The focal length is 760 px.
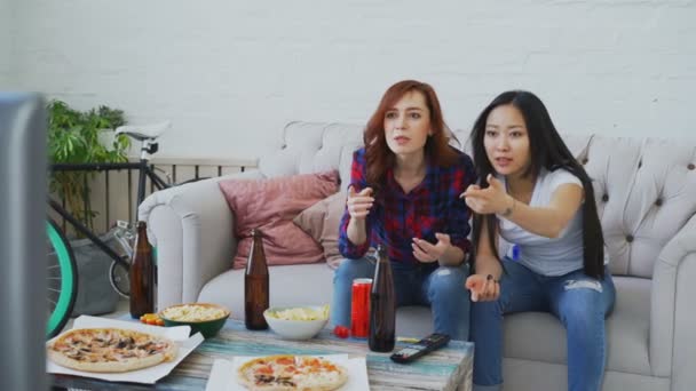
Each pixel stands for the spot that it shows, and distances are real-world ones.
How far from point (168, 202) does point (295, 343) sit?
30.8 inches

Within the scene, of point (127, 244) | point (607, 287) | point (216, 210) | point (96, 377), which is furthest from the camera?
point (127, 244)

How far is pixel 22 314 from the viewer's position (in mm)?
383

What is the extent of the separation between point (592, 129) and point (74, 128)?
2.08 m

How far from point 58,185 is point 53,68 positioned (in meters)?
0.56

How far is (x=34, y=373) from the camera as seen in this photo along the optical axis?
0.40 metres

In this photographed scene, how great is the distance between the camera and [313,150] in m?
2.68

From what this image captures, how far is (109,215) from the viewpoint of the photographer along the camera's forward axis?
3.44 meters

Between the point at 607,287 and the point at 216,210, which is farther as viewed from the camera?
the point at 216,210

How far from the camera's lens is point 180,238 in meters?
2.22

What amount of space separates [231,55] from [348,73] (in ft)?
1.73

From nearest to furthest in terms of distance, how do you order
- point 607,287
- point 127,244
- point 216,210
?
point 607,287 → point 216,210 → point 127,244

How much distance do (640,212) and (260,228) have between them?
1.15m

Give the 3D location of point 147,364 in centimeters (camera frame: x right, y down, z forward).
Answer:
(-37, 31, 140)

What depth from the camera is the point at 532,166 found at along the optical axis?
200cm

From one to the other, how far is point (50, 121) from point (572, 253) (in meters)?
2.31

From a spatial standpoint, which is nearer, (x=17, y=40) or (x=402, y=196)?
(x=402, y=196)

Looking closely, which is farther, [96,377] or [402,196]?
[402,196]

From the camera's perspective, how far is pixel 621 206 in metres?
2.28

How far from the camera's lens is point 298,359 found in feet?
4.69

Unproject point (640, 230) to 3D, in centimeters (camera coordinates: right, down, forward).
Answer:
(87, 10, 226)

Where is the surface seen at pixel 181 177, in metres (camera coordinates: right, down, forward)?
(-0.73, -0.08, 3.33)

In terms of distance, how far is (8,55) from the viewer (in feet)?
11.4
